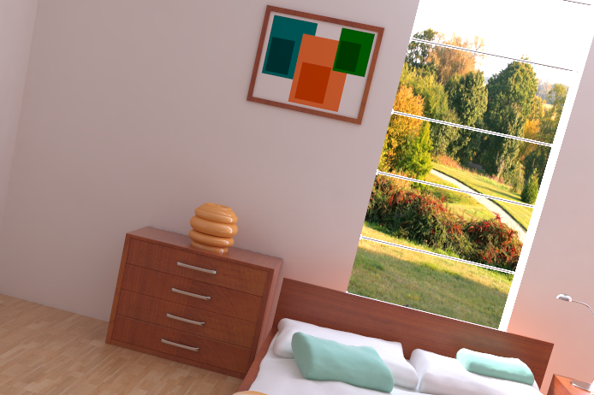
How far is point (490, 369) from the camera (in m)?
3.670
